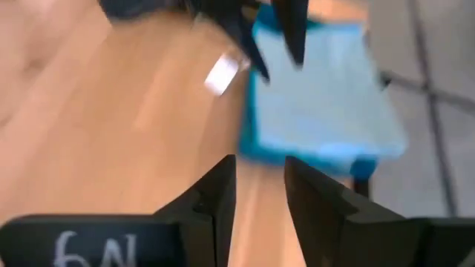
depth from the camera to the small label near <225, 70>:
40.5cm
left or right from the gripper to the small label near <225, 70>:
left
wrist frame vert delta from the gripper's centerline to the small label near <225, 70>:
up 1.2cm
